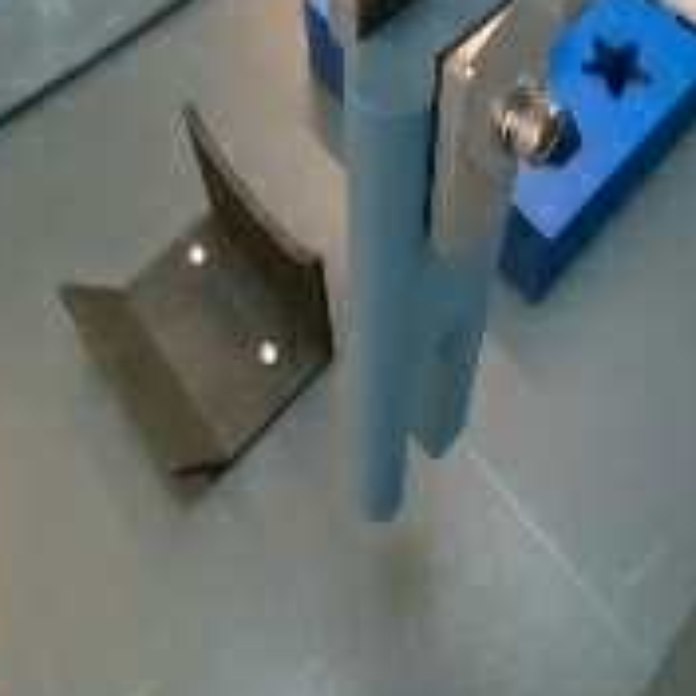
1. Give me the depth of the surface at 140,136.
Maybe 0.461 metres.
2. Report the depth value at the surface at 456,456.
Roughly 0.346 metres from the viewpoint.
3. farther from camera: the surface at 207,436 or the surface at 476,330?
Probably the surface at 207,436.
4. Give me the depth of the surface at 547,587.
0.315 metres, roughly.
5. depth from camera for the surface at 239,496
Its depth is about 0.346 metres.
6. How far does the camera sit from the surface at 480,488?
Roughly 0.337 metres from the viewpoint.
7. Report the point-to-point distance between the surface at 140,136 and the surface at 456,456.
Approximately 0.294 metres.
